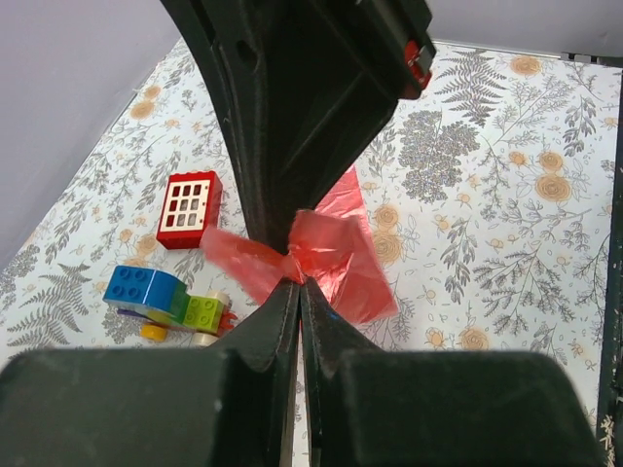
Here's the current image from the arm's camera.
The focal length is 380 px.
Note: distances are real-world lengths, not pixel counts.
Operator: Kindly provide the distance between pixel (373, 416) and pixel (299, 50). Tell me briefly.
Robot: Straight line: 12.2 cm.
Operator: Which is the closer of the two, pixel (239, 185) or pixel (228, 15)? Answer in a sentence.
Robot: It's pixel (228, 15).
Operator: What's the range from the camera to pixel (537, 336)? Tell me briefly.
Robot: 38.5 cm from the camera.
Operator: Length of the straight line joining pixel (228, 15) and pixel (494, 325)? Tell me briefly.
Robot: Around 39.4 cm.
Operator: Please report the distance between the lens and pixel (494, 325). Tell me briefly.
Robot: Maybe 39.5 cm.
